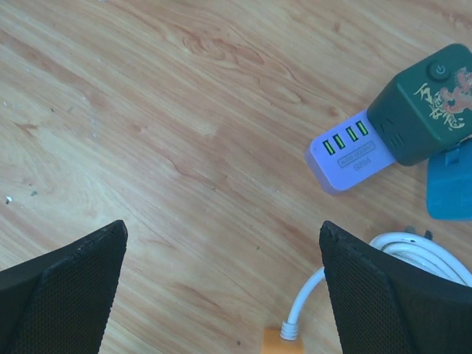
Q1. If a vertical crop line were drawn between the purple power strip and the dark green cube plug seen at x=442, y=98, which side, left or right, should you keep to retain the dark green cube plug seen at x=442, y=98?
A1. right

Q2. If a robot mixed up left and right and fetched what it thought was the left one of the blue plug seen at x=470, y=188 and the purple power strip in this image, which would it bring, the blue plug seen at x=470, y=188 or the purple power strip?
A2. the blue plug

